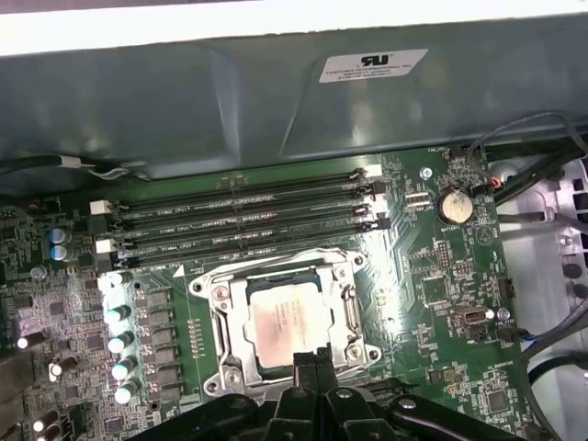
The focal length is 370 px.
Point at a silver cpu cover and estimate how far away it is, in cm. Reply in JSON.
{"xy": [280, 307], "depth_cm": 20.2}
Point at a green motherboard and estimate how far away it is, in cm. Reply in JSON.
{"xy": [413, 210], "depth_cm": 22.4}
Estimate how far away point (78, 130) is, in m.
0.13
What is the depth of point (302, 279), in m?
0.21
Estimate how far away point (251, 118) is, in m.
0.14
